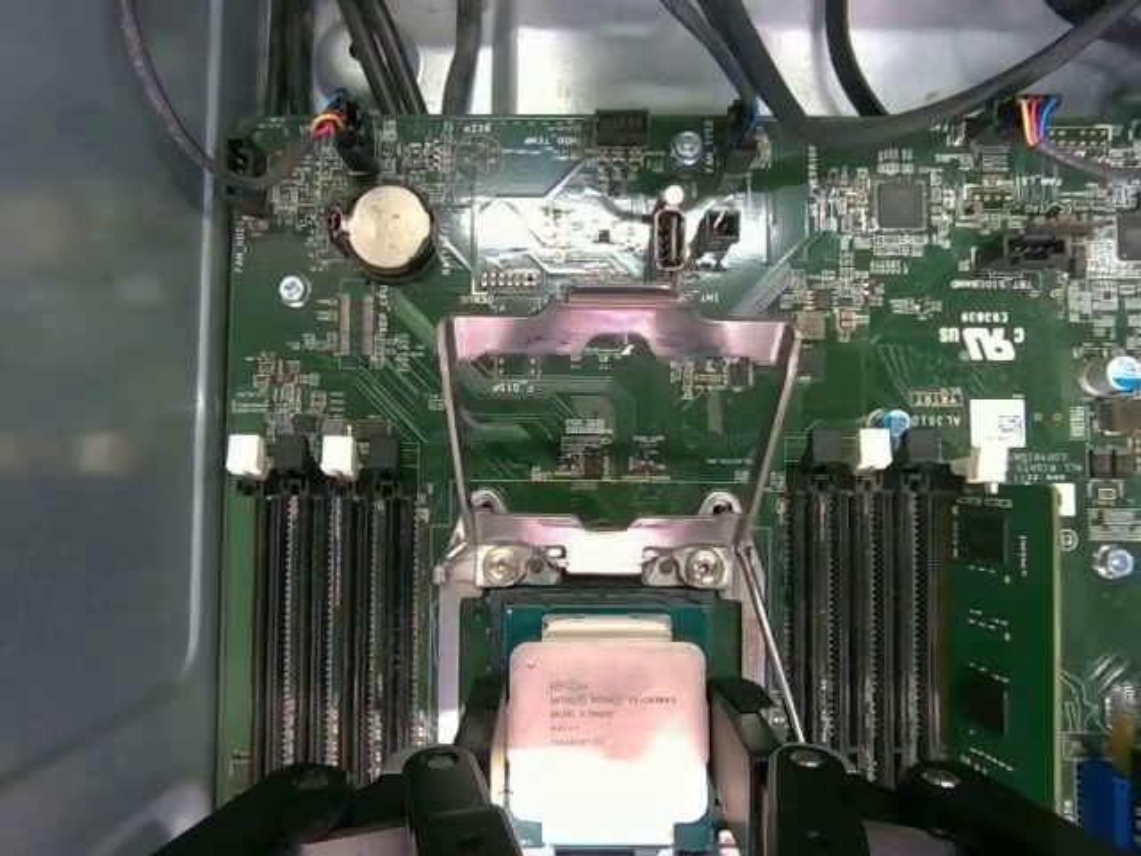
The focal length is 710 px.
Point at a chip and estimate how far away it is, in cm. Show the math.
Location: (897, 197)
Endpoints: (901, 182), (901, 229)
Span in the image = 229 - 182 = 47 px
Real span ≈ 1.1 cm
Depth = focal length × real span / span in the image = 710 × 1.1 / 47 = 16.6 cm
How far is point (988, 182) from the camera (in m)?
0.170
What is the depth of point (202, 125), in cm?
16.1
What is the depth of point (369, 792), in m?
0.109
